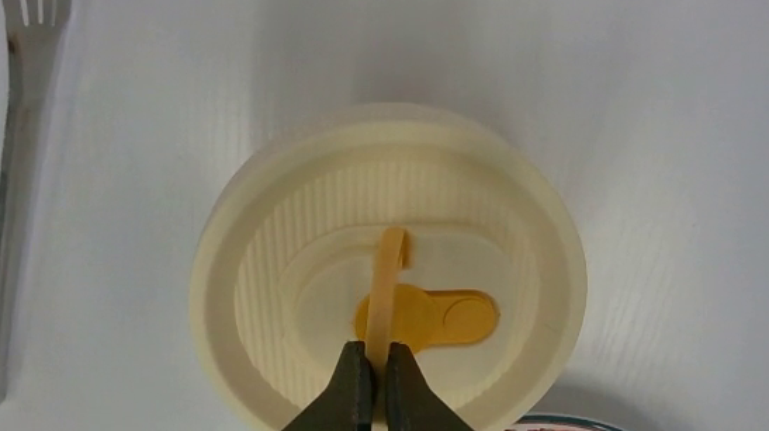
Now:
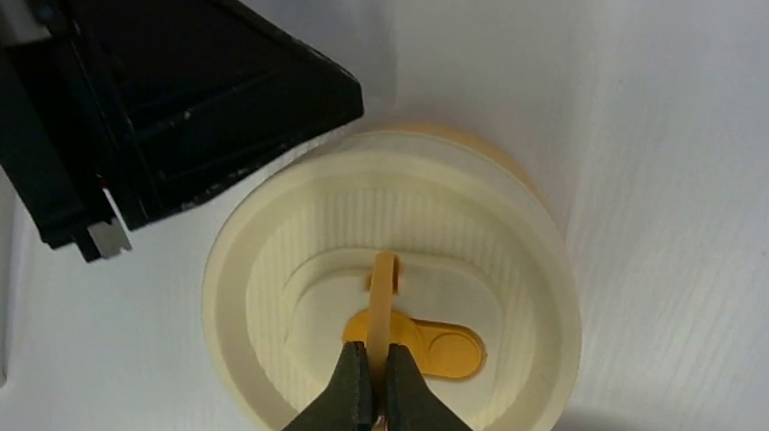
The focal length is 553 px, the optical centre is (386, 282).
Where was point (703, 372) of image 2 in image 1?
[654, 330]
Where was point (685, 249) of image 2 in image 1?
[635, 228]
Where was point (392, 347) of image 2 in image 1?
on the gripper
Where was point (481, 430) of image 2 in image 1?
[494, 381]
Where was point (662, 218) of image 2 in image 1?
[616, 203]
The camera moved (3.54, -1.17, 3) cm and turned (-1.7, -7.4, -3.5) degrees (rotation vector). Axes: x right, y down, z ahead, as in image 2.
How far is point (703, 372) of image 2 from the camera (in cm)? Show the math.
In image 1: (654, 330)
Lens distortion: small
Corrected for the turn = (654, 330) rotated by (1.7, 7.4, 3.5) degrees = (744, 336)
Disparity in x = 744 - 703 = 41 px
Pixels from centre = 744 - 386 = 358 px
Depth = (focal length * move right - pixels from centre * move ahead) / disparity = (553 * 3.54 - 358 * 3) / 41 = (1957.62 - 1074) / 41 = 883.62 / 41 = 21.6 cm
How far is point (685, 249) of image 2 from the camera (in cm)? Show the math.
In image 1: (635, 228)
Lens distortion: small
Corrected for the turn = (635, 228) rotated by (1.7, 7.4, 3.5) degrees = (731, 226)
Disparity in x = 731 - 685 = 46 px
Pixels from centre = 731 - 386 = 345 px
Depth = (focal length * move right - pixels from centre * move ahead) / disparity = (553 * 3.54 - 345 * 3) / 46 = (1957.62 - 1035) / 46 = 922.62 / 46 = 20.1 cm
